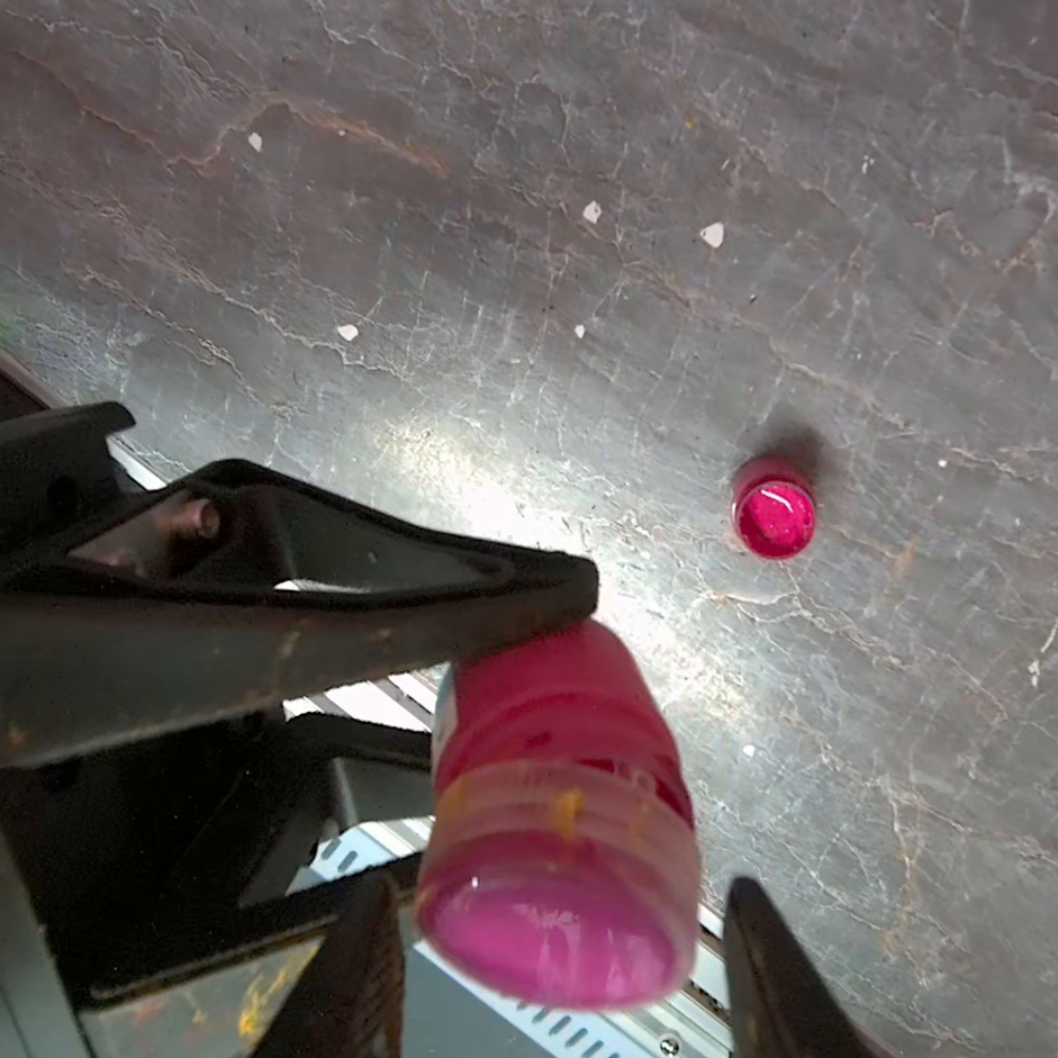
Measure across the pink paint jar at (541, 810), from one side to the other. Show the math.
Real size: about 3.3 cm
Edge pixels: (434, 802), (696, 824)
Size in pixels = sqrt((696 - 434)^2 + (824 - 802)^2) = 263 px
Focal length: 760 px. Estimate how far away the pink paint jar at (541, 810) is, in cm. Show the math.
Depth = focal length * real size / size in pixels = 760 * 3.3 / 263 = 9.5 cm
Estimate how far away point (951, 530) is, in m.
0.31
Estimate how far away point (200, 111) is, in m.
0.32
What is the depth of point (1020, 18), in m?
0.26
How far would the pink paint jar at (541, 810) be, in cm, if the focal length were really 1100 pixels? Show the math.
Depth = focal length * real size / size in pixels = 1100 * 3.3 / 263 = 13.8 cm
